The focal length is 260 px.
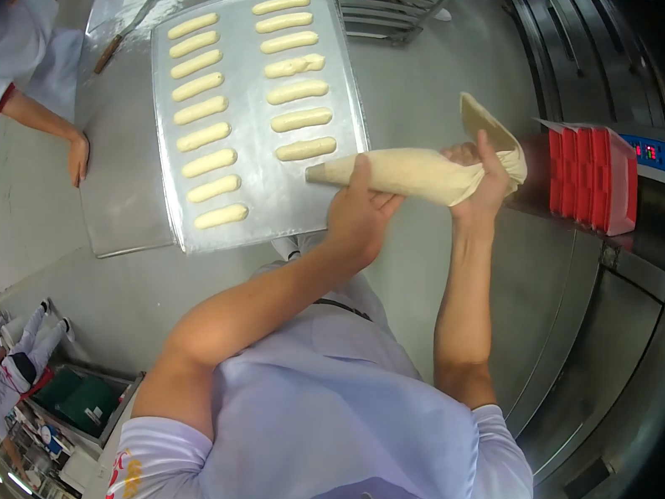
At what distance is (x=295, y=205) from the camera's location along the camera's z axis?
1.257 ft

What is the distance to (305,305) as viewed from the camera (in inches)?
12.27

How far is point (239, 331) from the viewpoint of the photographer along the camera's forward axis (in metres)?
0.277

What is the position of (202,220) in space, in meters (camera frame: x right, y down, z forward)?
(-0.203, -0.047, 0.369)

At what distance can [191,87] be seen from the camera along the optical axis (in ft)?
0.982

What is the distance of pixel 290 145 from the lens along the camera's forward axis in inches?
13.89

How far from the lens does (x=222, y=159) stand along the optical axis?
339 millimetres

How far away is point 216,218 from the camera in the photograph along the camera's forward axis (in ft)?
1.209

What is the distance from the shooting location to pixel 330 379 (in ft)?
0.807

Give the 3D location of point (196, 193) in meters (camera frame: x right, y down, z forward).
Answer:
(-0.206, -0.086, 0.347)

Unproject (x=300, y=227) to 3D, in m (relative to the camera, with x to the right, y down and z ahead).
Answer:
(-0.049, -0.034, 0.391)

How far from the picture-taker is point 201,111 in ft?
1.036
